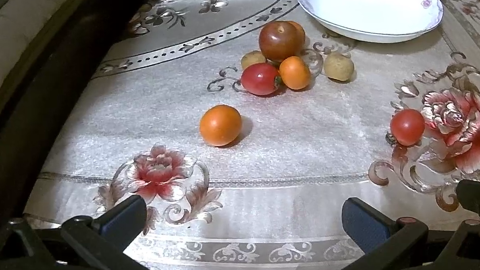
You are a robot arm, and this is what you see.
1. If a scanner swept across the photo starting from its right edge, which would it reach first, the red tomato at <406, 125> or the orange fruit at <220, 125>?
the red tomato
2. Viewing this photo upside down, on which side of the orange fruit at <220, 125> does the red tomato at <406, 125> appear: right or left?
left
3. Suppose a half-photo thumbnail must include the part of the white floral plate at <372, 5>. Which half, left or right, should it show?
right
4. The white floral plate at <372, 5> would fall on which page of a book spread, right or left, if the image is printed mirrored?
left
